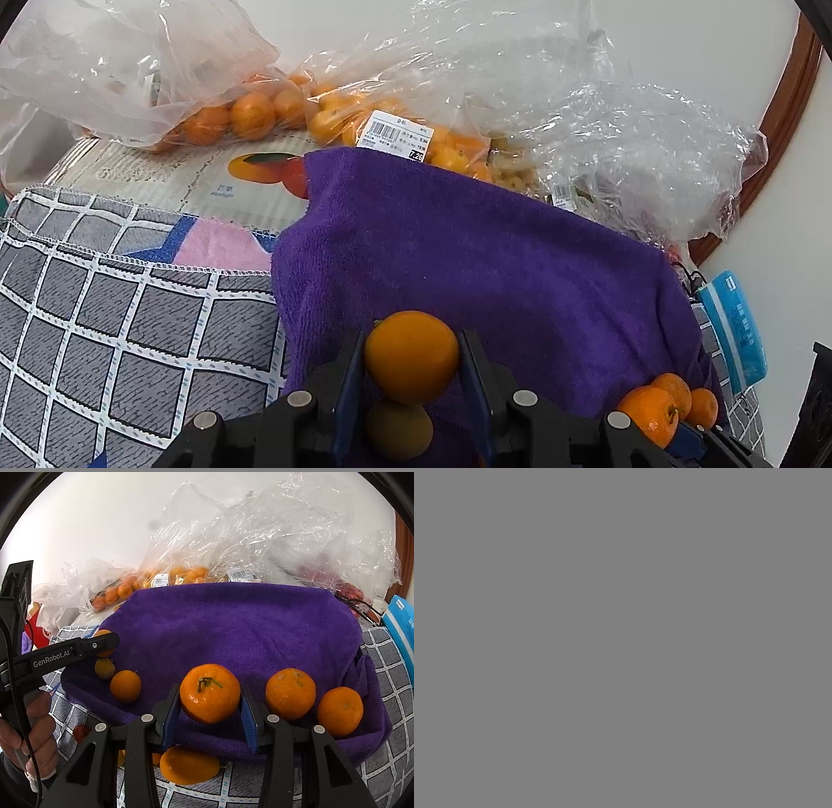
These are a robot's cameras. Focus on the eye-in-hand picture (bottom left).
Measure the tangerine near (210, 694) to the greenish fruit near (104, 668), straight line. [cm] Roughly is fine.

~14 cm

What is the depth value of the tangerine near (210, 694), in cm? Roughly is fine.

The tangerine near (210, 694) sits about 10 cm away.

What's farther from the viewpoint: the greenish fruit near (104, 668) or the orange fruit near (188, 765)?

The greenish fruit lies farther out.

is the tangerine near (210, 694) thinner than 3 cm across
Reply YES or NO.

NO

